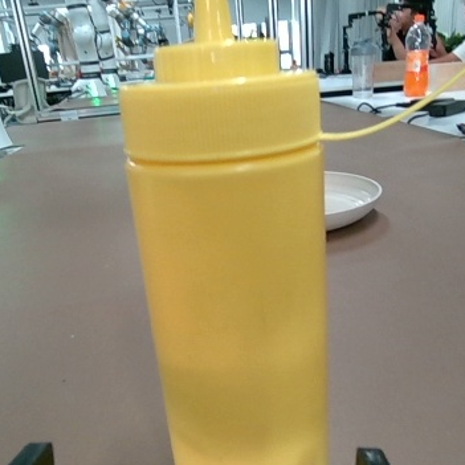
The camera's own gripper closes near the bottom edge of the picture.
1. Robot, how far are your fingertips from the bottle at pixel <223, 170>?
around 3.6 inches
